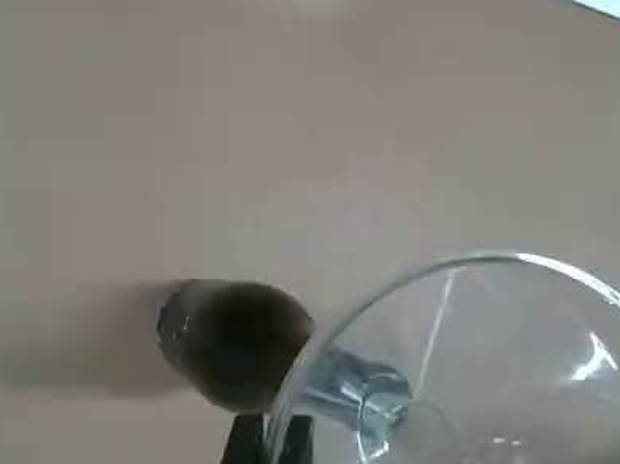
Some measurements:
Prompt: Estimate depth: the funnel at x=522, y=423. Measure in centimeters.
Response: roughly 19.5 cm

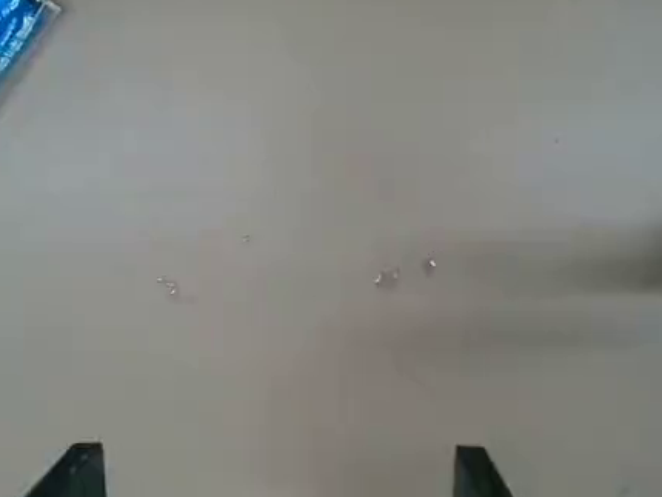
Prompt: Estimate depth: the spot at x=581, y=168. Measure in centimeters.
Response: roughly 64.3 cm

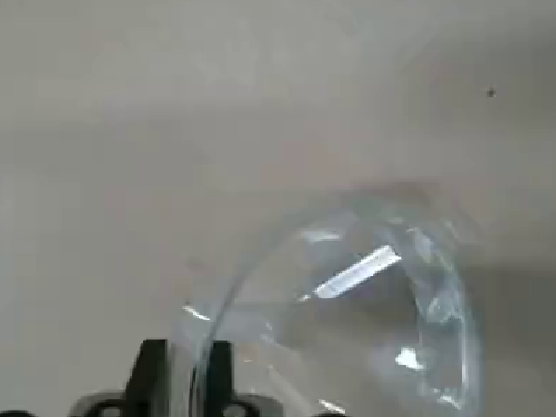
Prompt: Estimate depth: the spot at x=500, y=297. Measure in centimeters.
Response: roughly 20.5 cm

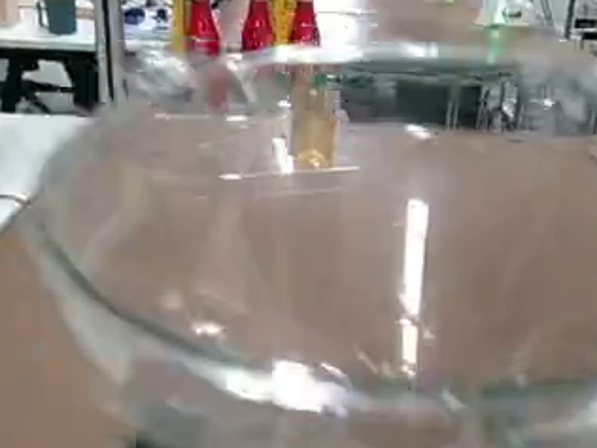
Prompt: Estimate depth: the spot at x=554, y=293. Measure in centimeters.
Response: roughly 14.6 cm

